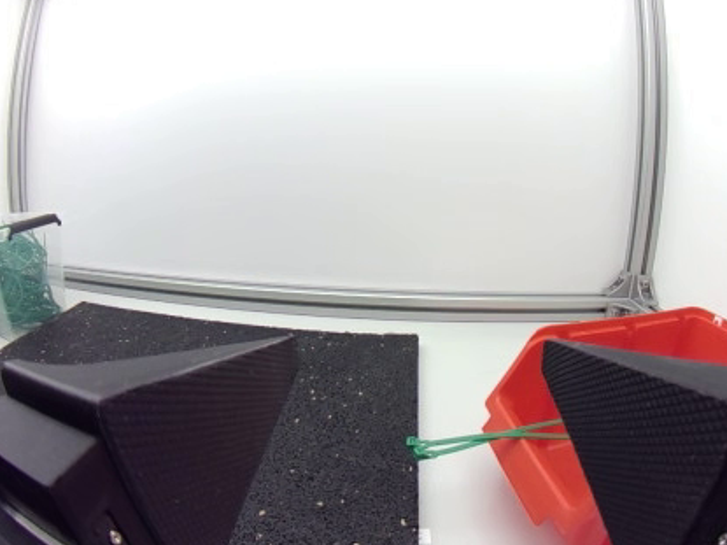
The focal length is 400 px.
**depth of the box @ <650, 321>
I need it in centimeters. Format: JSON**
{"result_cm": 28.1}

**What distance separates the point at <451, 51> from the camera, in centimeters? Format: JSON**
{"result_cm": 53.2}

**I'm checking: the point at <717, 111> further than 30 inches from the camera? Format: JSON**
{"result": false}

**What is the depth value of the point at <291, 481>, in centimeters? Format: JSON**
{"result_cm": 27.8}

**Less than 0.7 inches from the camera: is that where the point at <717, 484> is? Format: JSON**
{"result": false}

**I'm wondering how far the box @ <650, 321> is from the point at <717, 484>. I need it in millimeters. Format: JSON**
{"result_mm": 320}

